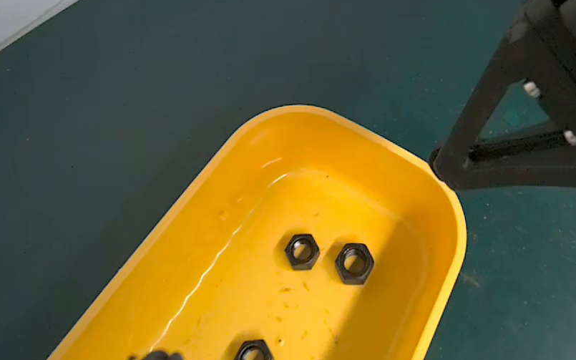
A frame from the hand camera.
Question: Find the distance between the surface at x=489, y=264 and the camera.
Answer: approximately 337 millimeters

Question: depth of the surface at x=115, y=9
Answer: approximately 470 millimeters

Question: How much distance separates the camera from the surface at x=552, y=308?
Answer: approximately 318 millimeters

Question: When you look at this picture and think about how far things are from the camera, which would you say is nearer, the surface at x=399, y=102 or the surface at x=382, y=184?
Answer: the surface at x=382, y=184

Question: Which has the larger distance to the camera, the surface at x=534, y=3 or the surface at x=378, y=83?
Answer: the surface at x=378, y=83

Question: Measure how far the surface at x=552, y=308 and the surface at x=489, y=264 are from each other.
Answer: approximately 51 millimeters

Question: How far are the surface at x=382, y=184 and the surface at x=378, y=83 from each other?
Answer: approximately 105 millimeters

